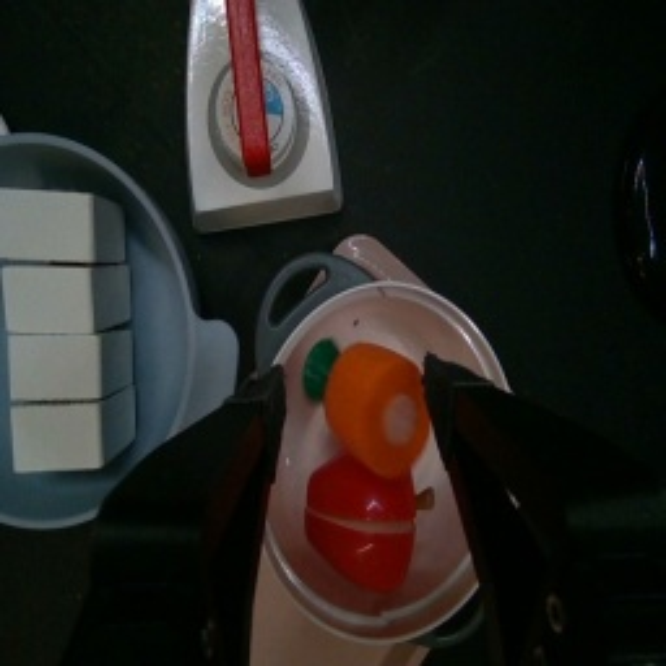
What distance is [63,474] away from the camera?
20.2cm

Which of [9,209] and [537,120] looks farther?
[537,120]

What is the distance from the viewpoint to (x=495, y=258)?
0.242 m

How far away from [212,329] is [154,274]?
6.4 centimetres

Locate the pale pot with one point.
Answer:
(451, 532)

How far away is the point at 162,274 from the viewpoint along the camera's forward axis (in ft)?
0.718

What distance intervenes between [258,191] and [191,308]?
0.194 ft

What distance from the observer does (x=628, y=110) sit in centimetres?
24.6

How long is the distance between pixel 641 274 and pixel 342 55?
0.206 meters

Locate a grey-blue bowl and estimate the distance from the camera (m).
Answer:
[162,344], 0.220 m

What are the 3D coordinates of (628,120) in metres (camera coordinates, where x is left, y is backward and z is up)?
(-0.178, -0.246, 0.096)

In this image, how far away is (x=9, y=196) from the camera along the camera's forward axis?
0.170m

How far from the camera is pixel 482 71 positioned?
0.777 ft

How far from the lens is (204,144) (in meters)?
0.200

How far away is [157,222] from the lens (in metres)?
0.171

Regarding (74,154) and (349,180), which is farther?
(349,180)

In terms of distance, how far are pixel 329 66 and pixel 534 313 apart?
0.532 ft

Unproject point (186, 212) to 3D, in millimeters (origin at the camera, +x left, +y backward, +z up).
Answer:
(82, -225, 49)

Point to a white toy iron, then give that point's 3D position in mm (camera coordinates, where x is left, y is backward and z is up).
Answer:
[256, 110], at (29, -151, 61)
